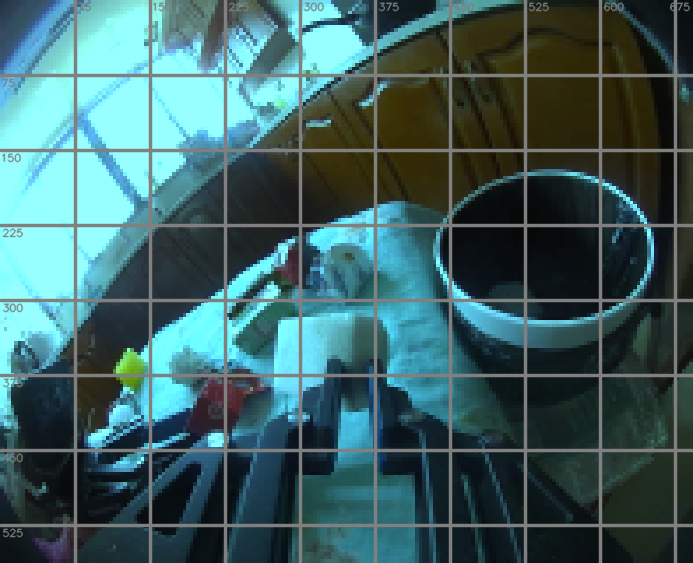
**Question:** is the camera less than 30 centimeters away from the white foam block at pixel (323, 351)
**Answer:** Yes

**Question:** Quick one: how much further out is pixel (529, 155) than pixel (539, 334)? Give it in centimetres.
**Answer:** 34.3 centimeters

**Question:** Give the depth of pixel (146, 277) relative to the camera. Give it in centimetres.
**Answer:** 122.4 centimeters

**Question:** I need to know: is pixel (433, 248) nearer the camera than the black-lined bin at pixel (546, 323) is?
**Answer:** No

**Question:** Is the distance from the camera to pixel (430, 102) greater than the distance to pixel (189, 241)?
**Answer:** No

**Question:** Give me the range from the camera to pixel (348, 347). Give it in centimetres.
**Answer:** 12.2 centimeters

